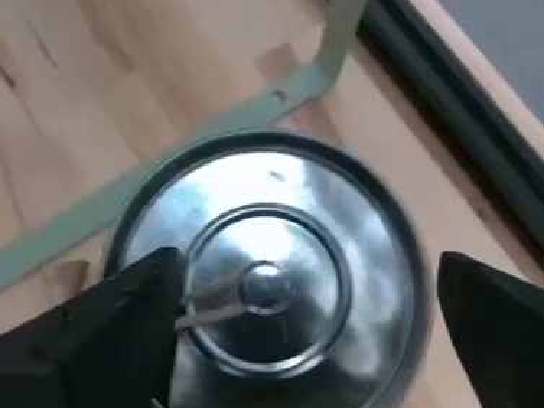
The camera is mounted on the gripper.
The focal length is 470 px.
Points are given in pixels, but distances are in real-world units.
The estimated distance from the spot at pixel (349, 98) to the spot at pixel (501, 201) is 80 mm.
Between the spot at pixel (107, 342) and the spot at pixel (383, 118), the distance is 172 mm.
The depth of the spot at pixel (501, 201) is 205 mm.
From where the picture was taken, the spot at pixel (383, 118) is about 213 mm away.
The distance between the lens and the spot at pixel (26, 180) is 199 mm.
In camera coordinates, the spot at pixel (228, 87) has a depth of 213 mm.
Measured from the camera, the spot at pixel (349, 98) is 214 mm away.
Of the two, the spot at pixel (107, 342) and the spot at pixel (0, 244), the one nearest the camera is the spot at pixel (107, 342).
